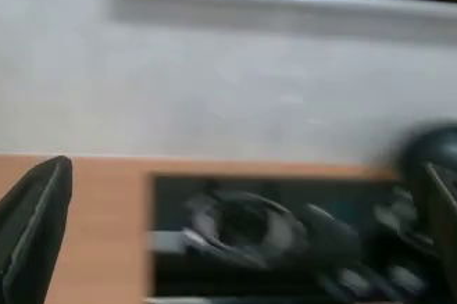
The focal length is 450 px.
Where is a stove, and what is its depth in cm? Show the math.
Location: (277, 253)
Endpoints: (150, 253), (420, 253)
Size in pixels = 420 - 150 = 270 px
Physical size ~ 44.4 cm
Depth = focal length * physical size / size in pixels = 450 * 44.4 / 270 = 74.0 cm
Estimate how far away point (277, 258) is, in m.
0.699
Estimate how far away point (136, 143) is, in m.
0.925
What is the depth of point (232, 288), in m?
0.640
